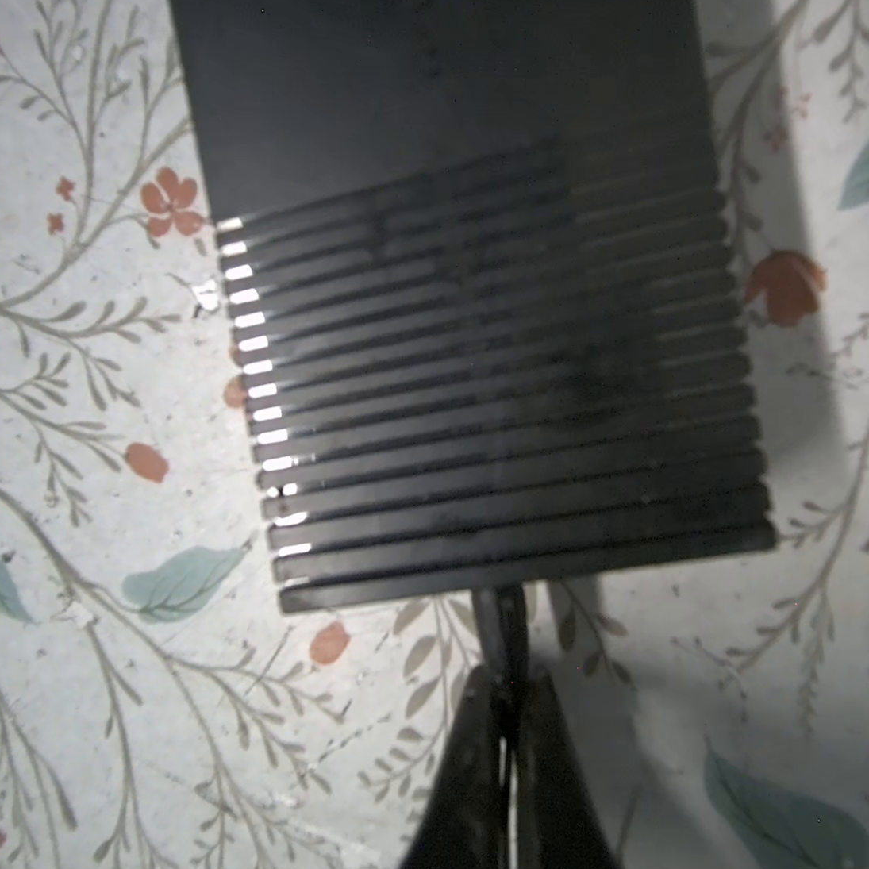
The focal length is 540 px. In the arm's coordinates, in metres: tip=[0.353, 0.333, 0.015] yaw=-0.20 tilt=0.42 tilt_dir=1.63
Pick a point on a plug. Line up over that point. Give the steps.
Plug: at (501, 619)
Spot straight below the gripper: (508, 677)
Gap right in the picture ≈ 0.001 m
Gap up in the picture ≈ 0.017 m
Picture right, in the arm's axes = (cos(yaw), sin(yaw)) = (cos(-0.20), sin(-0.20)) = (0.980, -0.199)
Picture up, in the arm's axes = (-sin(yaw), cos(yaw)) = (0.199, 0.980)
Move = gap right * picture right + gap up * picture up = 0.001 * (0.980, -0.199) + 0.017 * (0.199, 0.980) = (0.004, 0.016) m
Target = tip + move = (0.353, 0.333) + (0.004, 0.016) = (0.357, 0.349) m
Length of the move = sqrt(0.004^2 + 0.016^2) = 0.016 m
Already lined up (within 0.02 m)? 0.016 < 0.02, so yes
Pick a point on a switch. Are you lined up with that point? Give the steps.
Switch: at (452, 256)
Spot straight below the gripper: (508, 677)
Gap right in the picture ≈ -0.005 m
Gap up in the picture ≈ 0.068 m
Picture right, in the arm's axes = (cos(yaw), sin(yaw)) = (cos(-0.20), sin(-0.20)) = (0.980, -0.199)
Picture up, in the arm's axes = (-sin(yaw), cos(yaw)) = (0.199, 0.980)
Move = gap right * picture right + gap up * picture up = -0.005 * (0.980, -0.199) + 0.068 * (0.199, 0.980) = (0.009, 0.068) m
Target = tip + move = (0.353, 0.333) + (0.009, 0.068) = (0.362, 0.401) m
Length of the move = sqrt(0.009^2 + 0.068^2) = 0.069 m
Lined up (within 0.02 m)? 0.069 >= 0.02, so no
